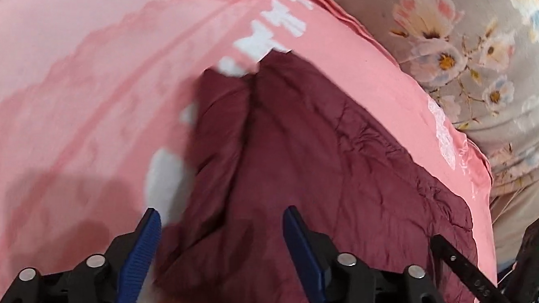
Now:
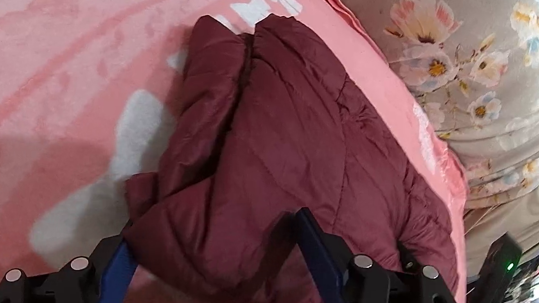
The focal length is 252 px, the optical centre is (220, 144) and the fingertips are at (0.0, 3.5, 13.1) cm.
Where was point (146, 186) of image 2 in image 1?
[173, 236]
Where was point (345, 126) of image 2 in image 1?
[343, 155]
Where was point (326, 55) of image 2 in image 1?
[324, 86]
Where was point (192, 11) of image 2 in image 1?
[199, 58]
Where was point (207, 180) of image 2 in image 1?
[220, 232]
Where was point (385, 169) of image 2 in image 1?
[390, 183]
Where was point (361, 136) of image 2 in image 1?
[362, 159]
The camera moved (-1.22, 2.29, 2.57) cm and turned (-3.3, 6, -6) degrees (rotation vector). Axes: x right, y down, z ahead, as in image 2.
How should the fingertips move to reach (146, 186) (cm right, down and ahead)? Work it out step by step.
Same point in image 1: (173, 236)
Lens distortion: too large to triangulate
Estimated depth ≈ 11.7 cm
Right of the camera ≈ -3.6 cm
Down from the camera ≈ 2.1 cm
From the fingertips = (right, down, depth) - fingertips = (-3.6, 2.1, 11.7) - (0.0, 3.5, 13.1) = (-3.6, -1.4, -1.4) cm
Between the fingers? maybe
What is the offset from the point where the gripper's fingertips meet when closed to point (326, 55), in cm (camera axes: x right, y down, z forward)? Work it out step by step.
Same point in image 1: (324, 86)
Lens distortion: too large to triangulate
Estimated depth ≈ 21.6 cm
Right of the camera ≈ 10.2 cm
Down from the camera ≈ -8.5 cm
From the fingertips = (right, down, depth) - fingertips = (10.2, -8.5, 21.6) - (0.0, 3.5, 13.1) = (10.2, -12.0, 8.5) cm
Between the fingers? no
